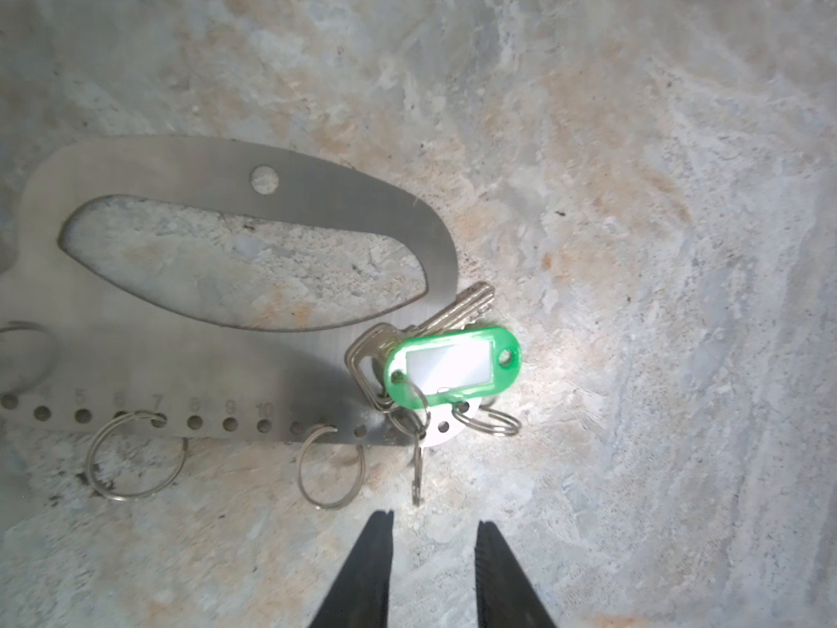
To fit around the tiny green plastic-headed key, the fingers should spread 2 cm.
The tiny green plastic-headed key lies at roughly 13 cm from the camera.
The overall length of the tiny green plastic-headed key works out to 5 cm.
